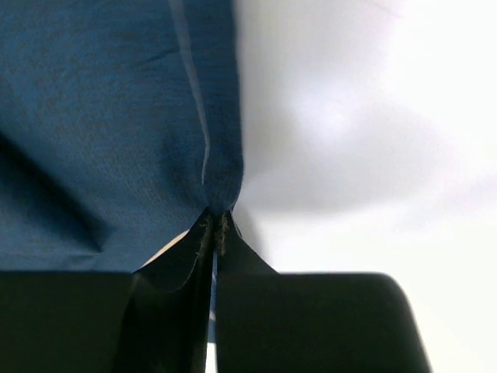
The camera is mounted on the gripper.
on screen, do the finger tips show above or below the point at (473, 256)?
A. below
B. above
B
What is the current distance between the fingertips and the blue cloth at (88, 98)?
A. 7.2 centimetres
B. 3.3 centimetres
A
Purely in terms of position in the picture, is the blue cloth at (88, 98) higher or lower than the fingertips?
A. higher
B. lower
A
